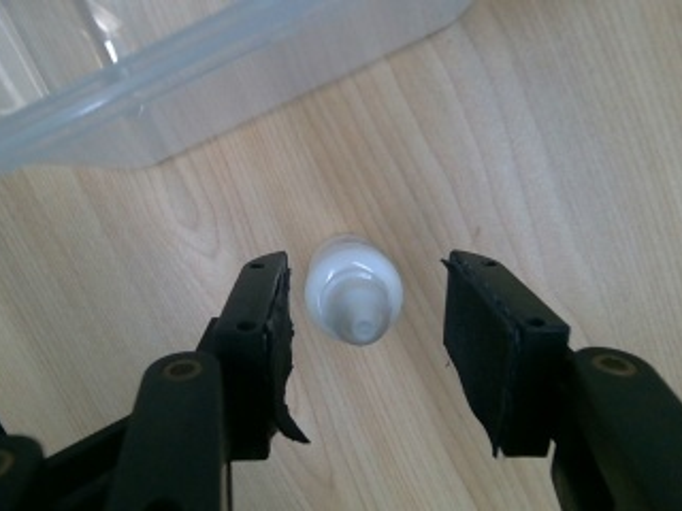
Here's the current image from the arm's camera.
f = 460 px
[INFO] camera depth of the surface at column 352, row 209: 19 centimeters
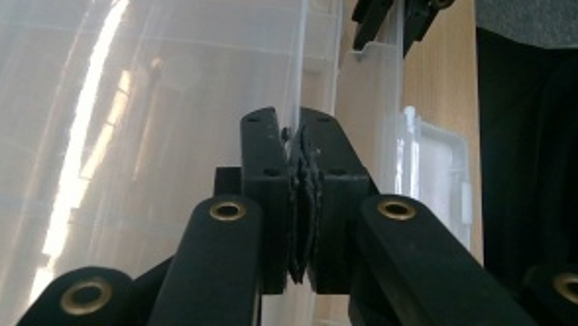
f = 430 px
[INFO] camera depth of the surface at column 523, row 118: 34 centimeters
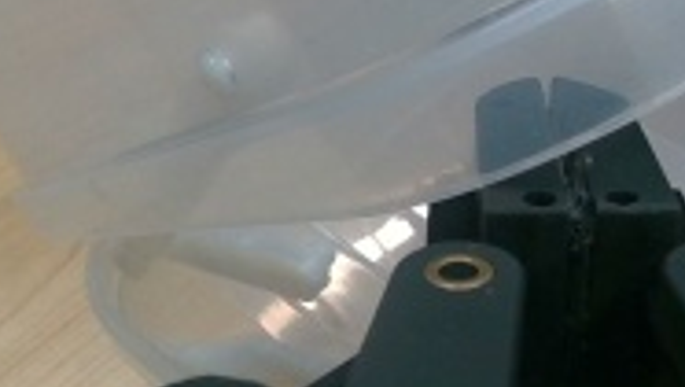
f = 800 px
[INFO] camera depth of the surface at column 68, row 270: 34 centimeters
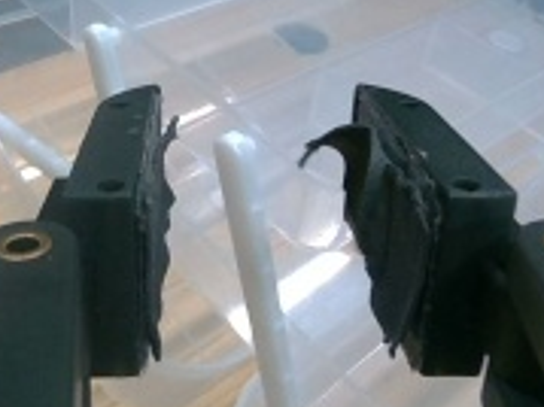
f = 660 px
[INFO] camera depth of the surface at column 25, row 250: 7 centimeters
